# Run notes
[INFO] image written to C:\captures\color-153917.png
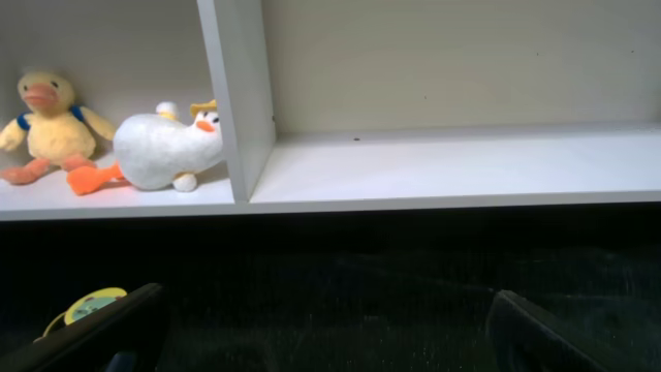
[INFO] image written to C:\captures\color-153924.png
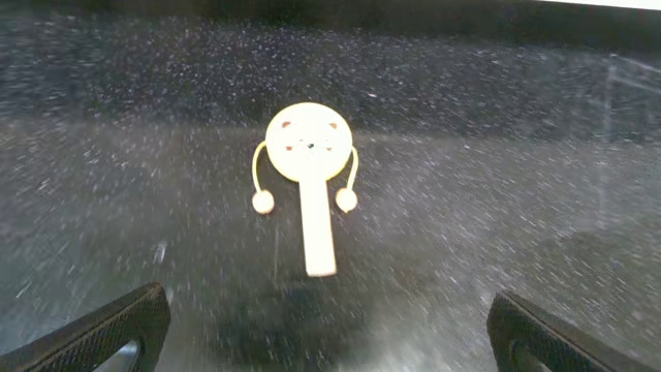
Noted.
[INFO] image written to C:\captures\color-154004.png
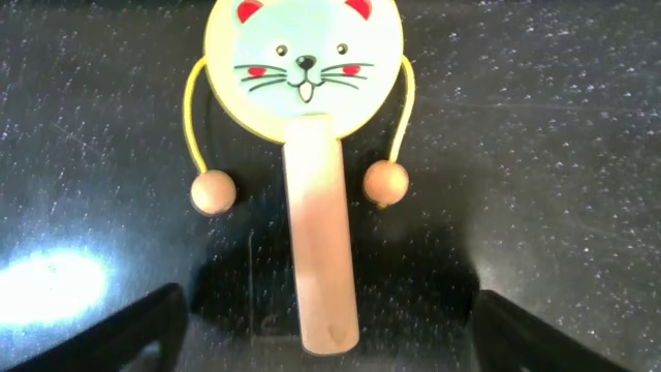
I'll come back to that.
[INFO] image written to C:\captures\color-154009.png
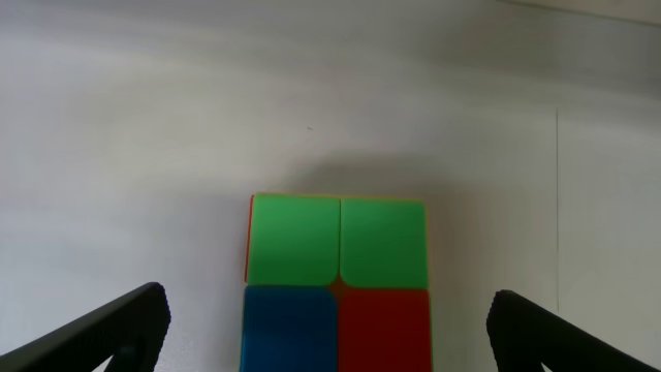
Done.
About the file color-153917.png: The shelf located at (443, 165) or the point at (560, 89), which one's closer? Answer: the shelf located at (443, 165)
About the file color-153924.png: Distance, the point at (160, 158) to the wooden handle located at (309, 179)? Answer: Somewhere around 8.8 centimeters.
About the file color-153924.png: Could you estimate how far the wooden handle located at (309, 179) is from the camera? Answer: Around 17.9 centimeters.
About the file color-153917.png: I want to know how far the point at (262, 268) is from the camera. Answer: The point at (262, 268) sits about 36.5 centimeters away.
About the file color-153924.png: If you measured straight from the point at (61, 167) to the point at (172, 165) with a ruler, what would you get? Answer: Approximately 6.0 centimeters.
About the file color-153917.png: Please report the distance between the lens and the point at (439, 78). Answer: It's 44.7 centimeters away.
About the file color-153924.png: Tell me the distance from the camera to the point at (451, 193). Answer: Maybe 20.4 centimeters.
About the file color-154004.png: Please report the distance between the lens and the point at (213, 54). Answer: Roughly 8.0 centimeters from the viewpoint.
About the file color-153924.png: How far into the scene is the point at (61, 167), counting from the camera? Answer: 18.6 centimeters from the camera.
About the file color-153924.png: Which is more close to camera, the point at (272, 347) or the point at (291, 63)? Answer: That would be the point at (272, 347).
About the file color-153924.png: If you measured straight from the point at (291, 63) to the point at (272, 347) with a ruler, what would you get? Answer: Somewhere around 16.9 centimeters.
